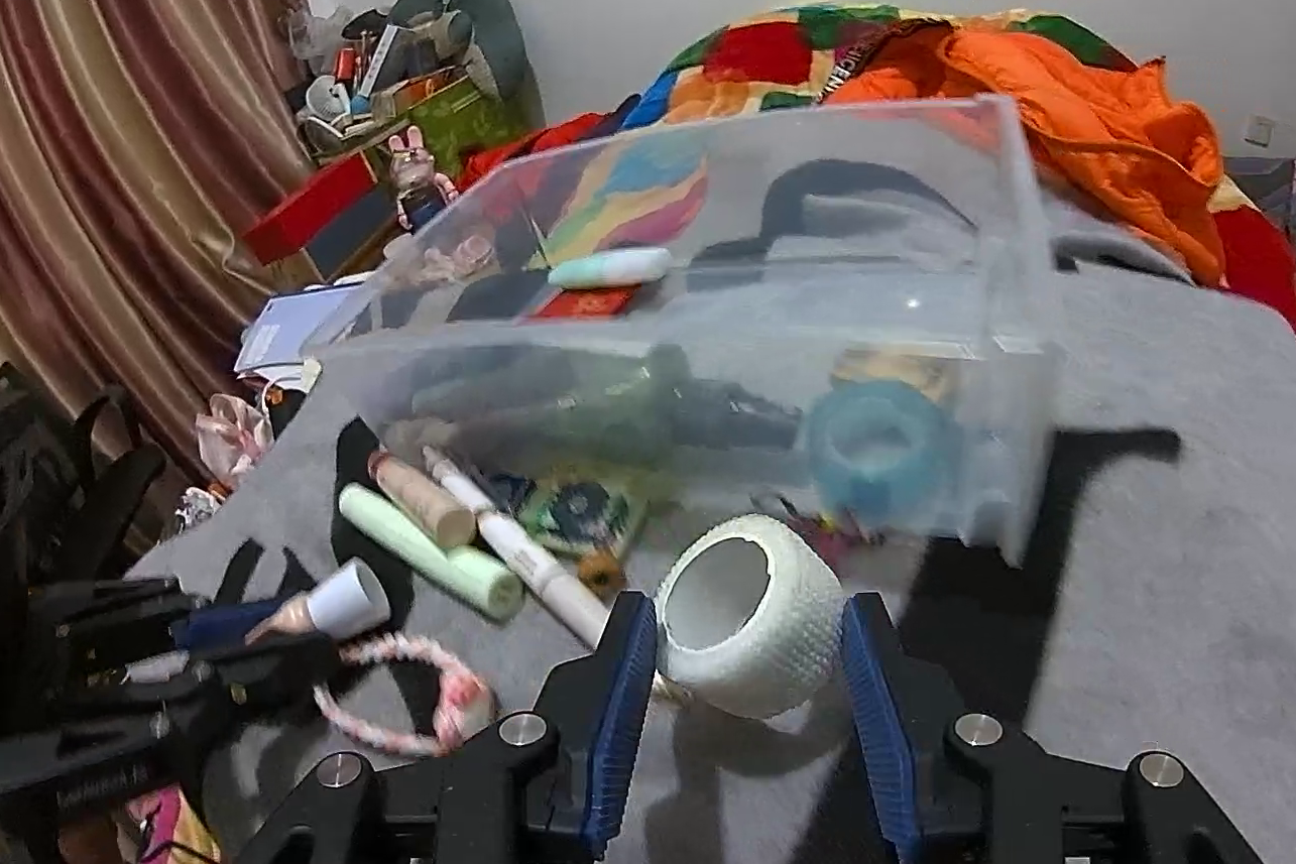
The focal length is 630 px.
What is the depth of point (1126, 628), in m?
0.136
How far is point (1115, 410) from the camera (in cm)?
17.6
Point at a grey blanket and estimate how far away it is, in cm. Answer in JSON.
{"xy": [1210, 597], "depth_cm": 13.1}
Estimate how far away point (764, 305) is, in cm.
26.2
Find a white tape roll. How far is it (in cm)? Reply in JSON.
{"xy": [751, 628], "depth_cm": 10.6}
